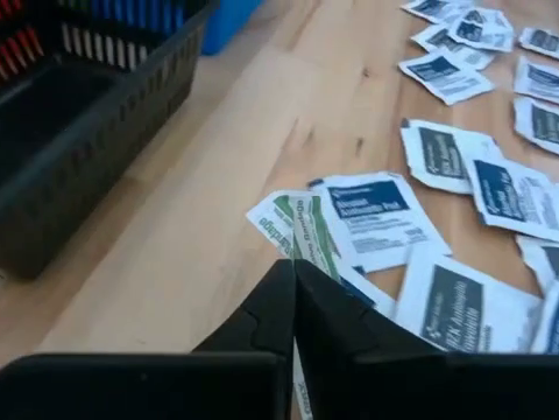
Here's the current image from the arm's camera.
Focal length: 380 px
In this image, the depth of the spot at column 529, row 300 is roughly 15.2 centimeters.
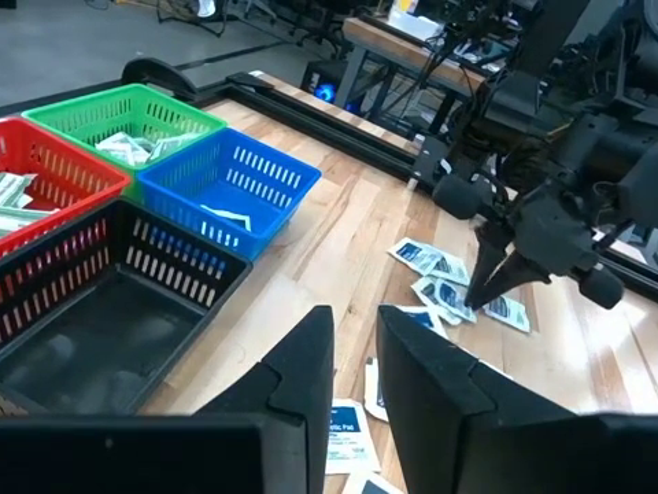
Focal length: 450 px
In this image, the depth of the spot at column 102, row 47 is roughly 286.2 centimeters.
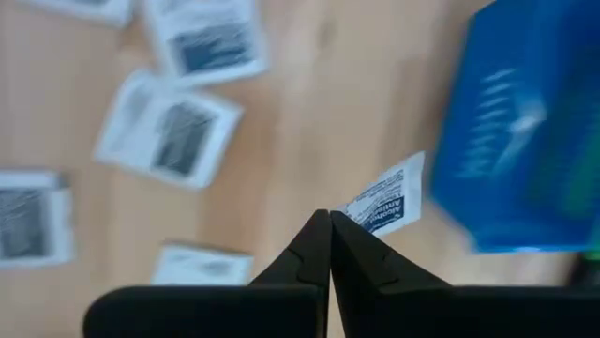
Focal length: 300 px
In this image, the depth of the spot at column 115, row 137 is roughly 14.6 centimeters.
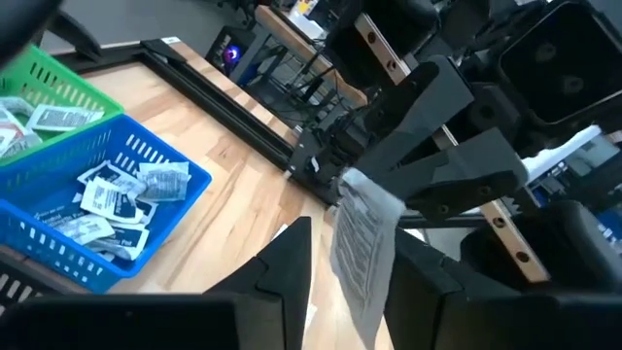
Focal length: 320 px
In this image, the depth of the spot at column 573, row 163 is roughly 399.5 centimeters.
